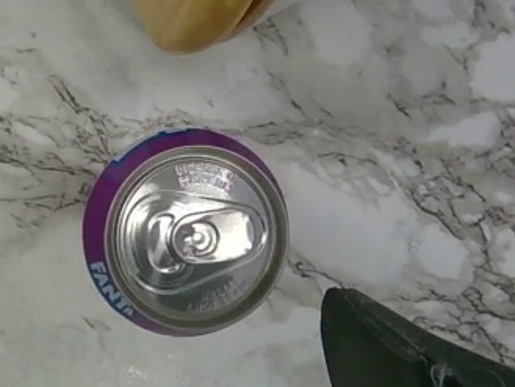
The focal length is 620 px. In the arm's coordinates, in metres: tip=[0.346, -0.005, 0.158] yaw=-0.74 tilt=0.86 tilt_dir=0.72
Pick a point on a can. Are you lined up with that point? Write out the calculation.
Can: at (187, 217)
Going straight down, the gripper lands at: (134, 285)
Gap right in the picture: about 0.015 m
Gap up in the picture: about 0.019 m
Picture right, in the arm's axes = (cos(yaw), sin(yaw)) = (cos(-0.74), sin(-0.74)) = (0.738, -0.674)
Picture up, in the arm's axes = (-sin(yaw), cos(yaw)) = (0.674, 0.738)
Move = gap right * picture right + gap up * picture up = 0.015 * (0.738, -0.674) + 0.019 * (0.674, 0.738) = (0.024, 0.004) m
Target = tip + move = (0.346, -0.005) + (0.024, 0.004) = (0.370, -0.001) m
Length of the move = sqrt(0.024^2 + 0.004^2) = 0.024 m
Lined up (within 0.02 m)? 0.024 >= 0.02, so no
